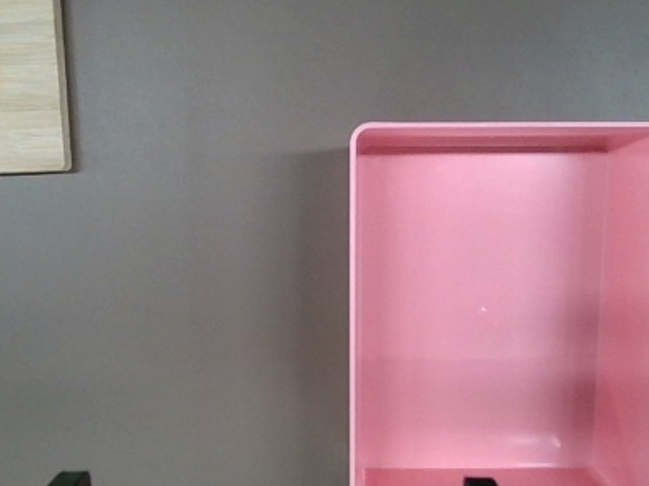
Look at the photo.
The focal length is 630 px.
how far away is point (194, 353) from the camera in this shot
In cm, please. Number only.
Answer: 57.7
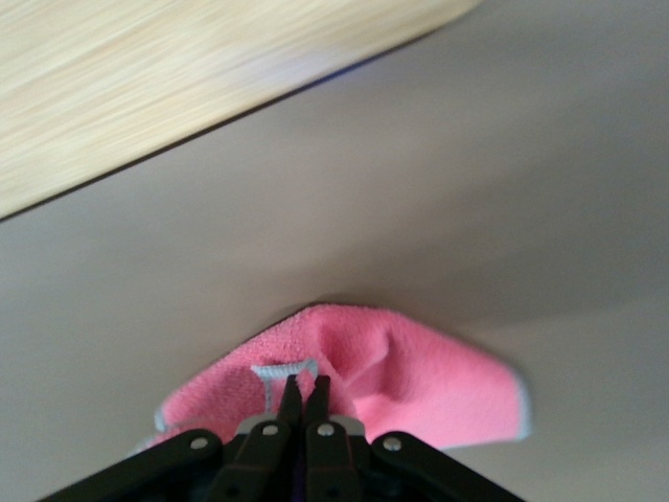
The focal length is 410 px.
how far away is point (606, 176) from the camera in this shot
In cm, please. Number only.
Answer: 15.8
